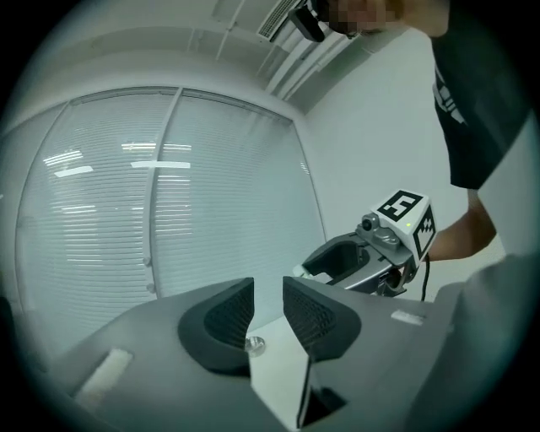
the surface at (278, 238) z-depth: 726 mm
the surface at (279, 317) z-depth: 588 mm
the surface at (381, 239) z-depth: 126 mm
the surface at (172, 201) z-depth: 492 mm
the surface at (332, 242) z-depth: 189 mm
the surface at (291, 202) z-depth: 848 mm
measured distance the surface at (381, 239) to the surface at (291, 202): 732 mm
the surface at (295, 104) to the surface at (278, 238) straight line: 1711 mm
